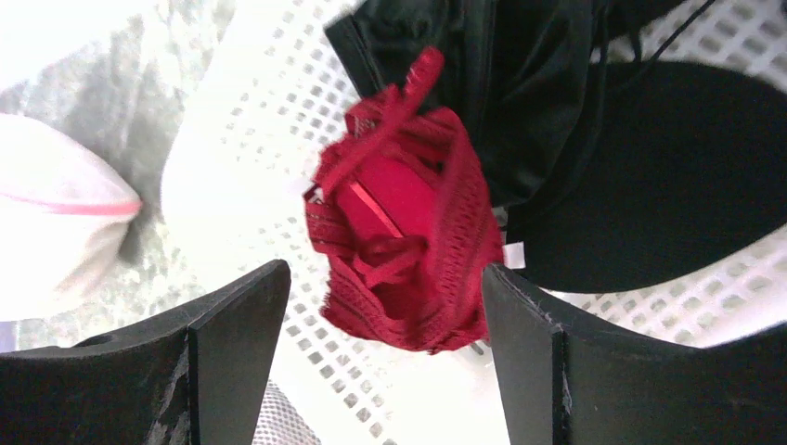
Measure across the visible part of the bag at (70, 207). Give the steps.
Physical span: about 16.9 cm
Edges: (70, 139), (70, 309)
Span in pixels = 309 - 139 = 170 px
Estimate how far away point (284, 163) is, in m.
0.283
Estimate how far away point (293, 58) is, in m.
0.239
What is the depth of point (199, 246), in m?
0.246
